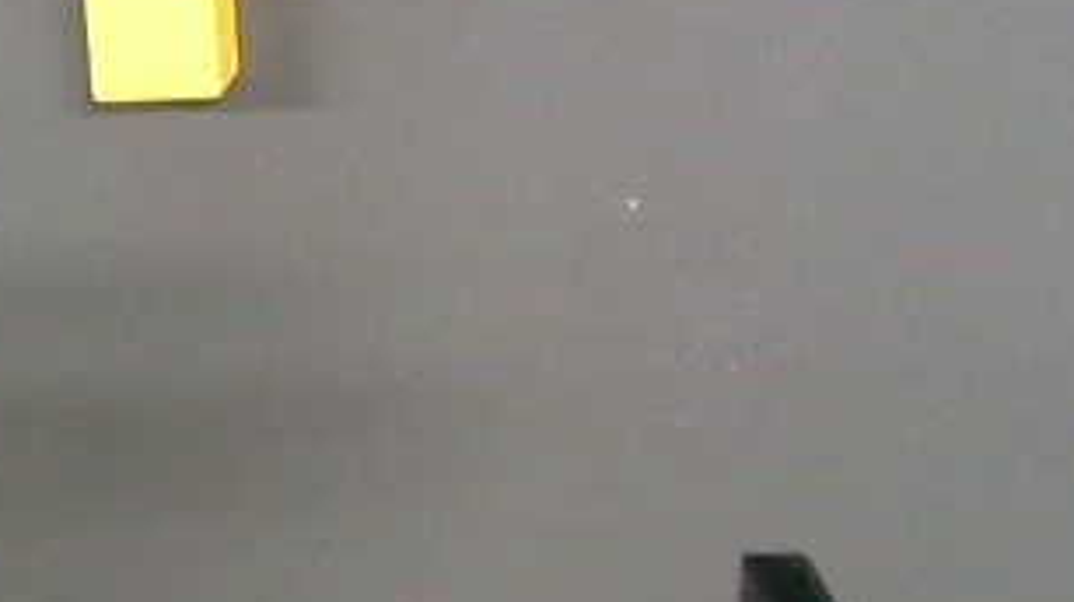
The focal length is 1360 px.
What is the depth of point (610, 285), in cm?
58.6
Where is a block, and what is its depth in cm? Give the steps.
Position in the image: (159, 15)
Opposite edges: (89, 33), (236, 26)
Apparent size = sqrt((236 - 89)^2 + (33 - 26)^2) = 147 px
Actual size: about 5.6 cm
Depth = focal length * actual size / apparent size = 1360 * 5.6 / 147 = 51.8 cm
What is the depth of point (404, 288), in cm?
58.7
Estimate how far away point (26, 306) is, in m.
0.59
